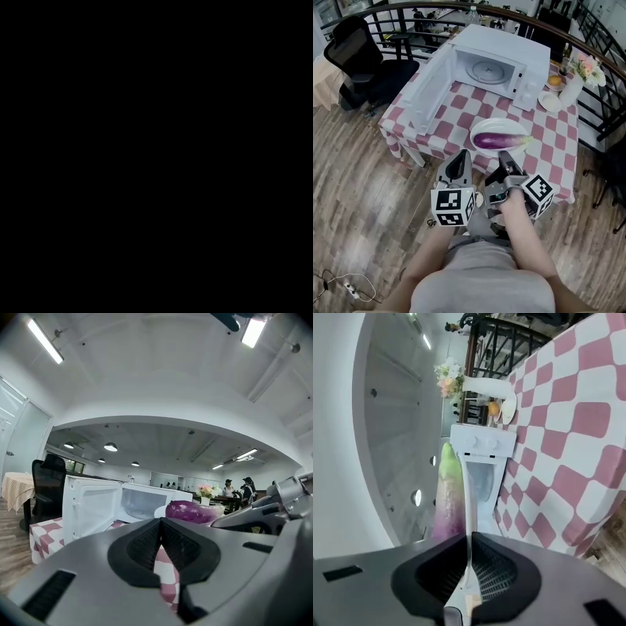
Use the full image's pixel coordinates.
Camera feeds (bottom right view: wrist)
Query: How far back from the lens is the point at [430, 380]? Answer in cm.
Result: ~438.6 centimetres
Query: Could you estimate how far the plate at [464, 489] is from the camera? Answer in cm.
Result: ~11.4 centimetres
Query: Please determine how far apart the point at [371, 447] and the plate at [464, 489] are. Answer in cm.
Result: ~328.9 centimetres
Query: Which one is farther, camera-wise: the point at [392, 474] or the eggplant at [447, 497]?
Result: the point at [392, 474]
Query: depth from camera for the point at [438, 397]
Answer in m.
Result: ~4.800 metres
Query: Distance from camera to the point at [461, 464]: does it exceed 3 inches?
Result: yep
